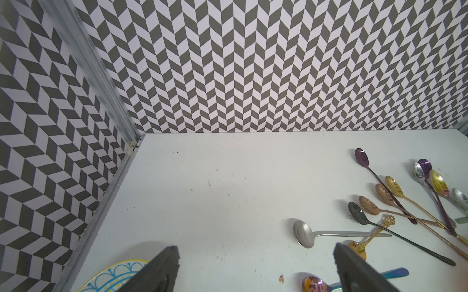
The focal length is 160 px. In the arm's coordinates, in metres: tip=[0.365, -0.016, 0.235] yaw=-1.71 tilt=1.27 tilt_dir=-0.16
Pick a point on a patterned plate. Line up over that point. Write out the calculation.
Patterned plate: pixel (109, 280)
Where the gripper would land: below the image
Gap right in the image ≈ -0.204 m
Gap up in the image ≈ 0.023 m
Image right, in the arm's axes = (cos(yaw), sin(yaw)) = (cos(-1.71), sin(-1.71)) = (-0.139, -0.990)
Image up, in the arm's axes = (-sin(yaw), cos(yaw)) = (0.990, -0.139)
Move = gap right * image right + gap up * image up = -0.204 * (-0.139, -0.990) + 0.023 * (0.990, -0.139) = (0.051, 0.199) m
Target = tip + move = (0.365, -0.016) + (0.051, 0.199) = (0.416, 0.183) m
Distance to move = sqrt(0.051^2 + 0.199^2) = 0.205 m
Lined up to begin with (within 0.02 m)? 0.205 >= 0.02, so no
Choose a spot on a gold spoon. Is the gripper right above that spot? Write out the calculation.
Gold spoon: pixel (358, 246)
Where the gripper would land: below the image
Gap right in the image ≈ 0.227 m
Gap up in the image ≈ 0.076 m
Image right, in the arm's axes = (cos(yaw), sin(yaw)) = (cos(-1.71), sin(-1.71)) = (-0.139, -0.990)
Image up, in the arm's axes = (-sin(yaw), cos(yaw)) = (0.990, -0.139)
Move = gap right * image right + gap up * image up = 0.227 * (-0.139, -0.990) + 0.076 * (0.990, -0.139) = (0.044, -0.235) m
Target = tip + move = (0.365, -0.016) + (0.044, -0.235) = (0.409, -0.251) m
Distance to move = sqrt(0.044^2 + (-0.235)^2) = 0.239 m
Lined up (within 0.02 m)? 0.239 >= 0.02, so no
